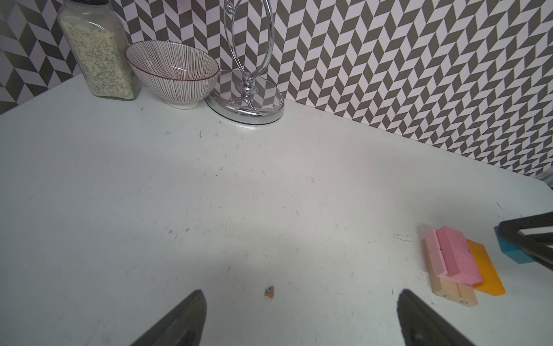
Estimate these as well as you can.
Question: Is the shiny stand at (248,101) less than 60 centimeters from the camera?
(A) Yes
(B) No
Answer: (A) Yes

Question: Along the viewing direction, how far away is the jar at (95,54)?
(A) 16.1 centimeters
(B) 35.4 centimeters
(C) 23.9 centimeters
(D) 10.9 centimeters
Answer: (C) 23.9 centimeters

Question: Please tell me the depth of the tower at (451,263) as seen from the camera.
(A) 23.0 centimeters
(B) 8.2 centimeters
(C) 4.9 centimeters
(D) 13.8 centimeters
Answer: (A) 23.0 centimeters

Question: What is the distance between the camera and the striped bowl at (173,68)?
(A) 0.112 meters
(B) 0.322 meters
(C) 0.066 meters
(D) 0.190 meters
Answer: (B) 0.322 meters

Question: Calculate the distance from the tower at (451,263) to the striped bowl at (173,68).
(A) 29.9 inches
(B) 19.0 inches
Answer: (B) 19.0 inches

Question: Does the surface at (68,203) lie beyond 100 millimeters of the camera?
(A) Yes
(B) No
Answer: (A) Yes

